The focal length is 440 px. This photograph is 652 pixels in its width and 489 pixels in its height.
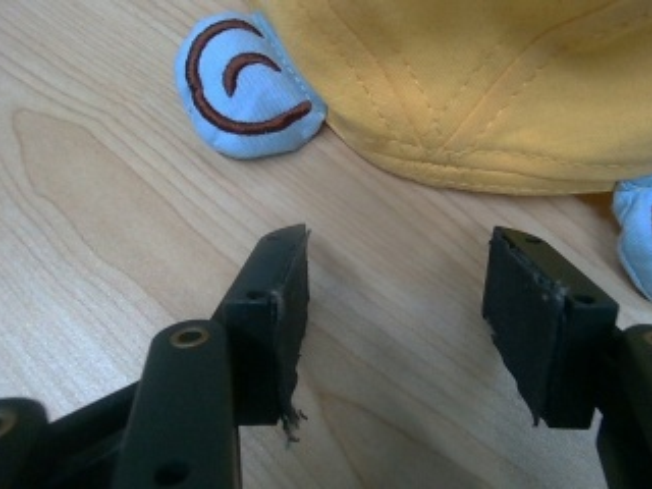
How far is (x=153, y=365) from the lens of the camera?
6.2cm

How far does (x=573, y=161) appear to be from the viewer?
99 mm

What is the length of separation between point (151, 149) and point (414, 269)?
0.085m

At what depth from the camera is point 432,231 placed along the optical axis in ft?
0.388

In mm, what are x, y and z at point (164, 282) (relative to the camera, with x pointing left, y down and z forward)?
(41, 10, 117)

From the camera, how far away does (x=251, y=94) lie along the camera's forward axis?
12.1 cm

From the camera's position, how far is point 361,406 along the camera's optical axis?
0.101m

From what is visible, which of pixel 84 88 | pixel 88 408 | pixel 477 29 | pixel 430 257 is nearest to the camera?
pixel 88 408

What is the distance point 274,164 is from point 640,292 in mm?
104

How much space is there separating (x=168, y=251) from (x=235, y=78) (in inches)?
1.96

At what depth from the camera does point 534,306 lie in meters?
0.073

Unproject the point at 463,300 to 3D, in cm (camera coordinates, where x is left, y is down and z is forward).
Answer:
(-3.5, 1.4, 11.0)

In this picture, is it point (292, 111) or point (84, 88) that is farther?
point (84, 88)

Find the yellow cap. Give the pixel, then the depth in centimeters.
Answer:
[555, 82], 9.4 centimeters

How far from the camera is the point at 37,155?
0.136m

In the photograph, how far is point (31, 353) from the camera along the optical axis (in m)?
0.111

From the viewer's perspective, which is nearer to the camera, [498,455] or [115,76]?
[498,455]

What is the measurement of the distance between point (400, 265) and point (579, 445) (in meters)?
0.058
